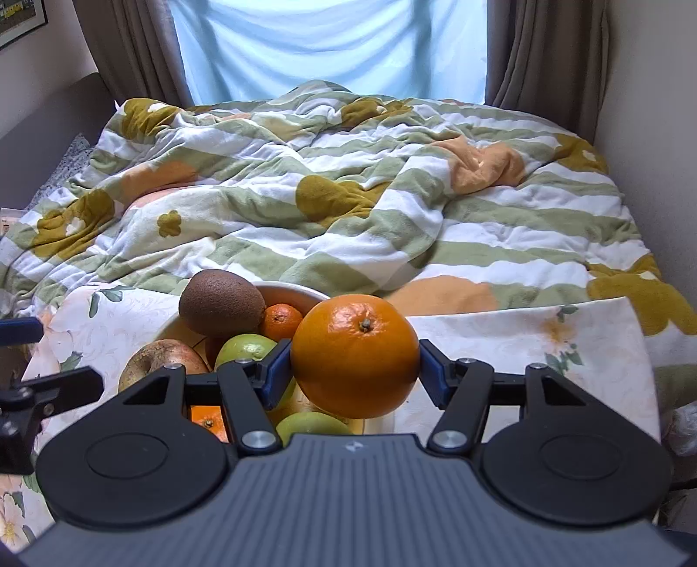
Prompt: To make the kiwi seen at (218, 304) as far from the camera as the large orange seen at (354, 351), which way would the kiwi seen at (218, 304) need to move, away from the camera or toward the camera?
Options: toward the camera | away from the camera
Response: toward the camera

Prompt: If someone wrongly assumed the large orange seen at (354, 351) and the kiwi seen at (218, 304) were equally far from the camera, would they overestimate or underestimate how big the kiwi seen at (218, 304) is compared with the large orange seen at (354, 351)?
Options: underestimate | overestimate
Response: underestimate

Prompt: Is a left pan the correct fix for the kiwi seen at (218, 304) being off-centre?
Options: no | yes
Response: yes

